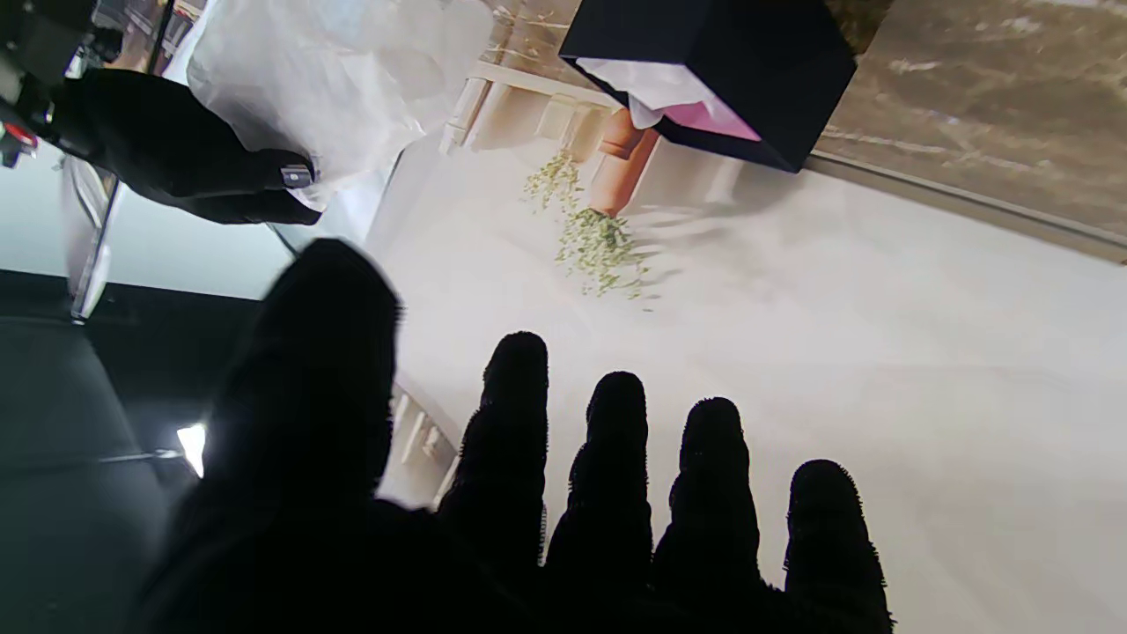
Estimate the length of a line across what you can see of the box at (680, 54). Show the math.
Actual size: about 17.8 cm
Endpoints: (570, 26), (841, 95)
Apparent size = sqrt((841 - 570)^2 + (95 - 26)^2) = 280 px
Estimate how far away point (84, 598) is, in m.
2.211
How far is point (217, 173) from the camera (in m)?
0.271
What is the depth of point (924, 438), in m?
0.478
